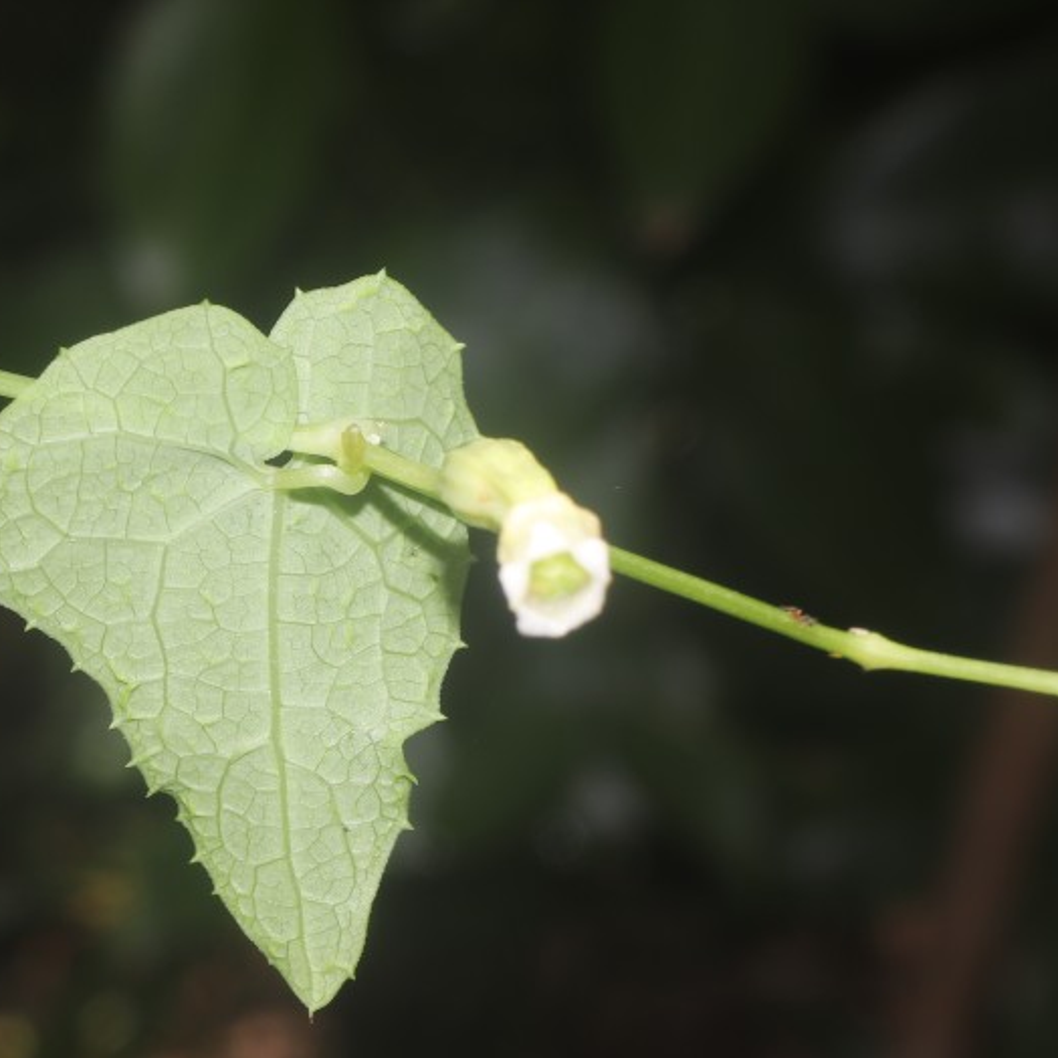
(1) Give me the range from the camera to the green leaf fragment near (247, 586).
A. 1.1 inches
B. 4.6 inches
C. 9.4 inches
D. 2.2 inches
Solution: C
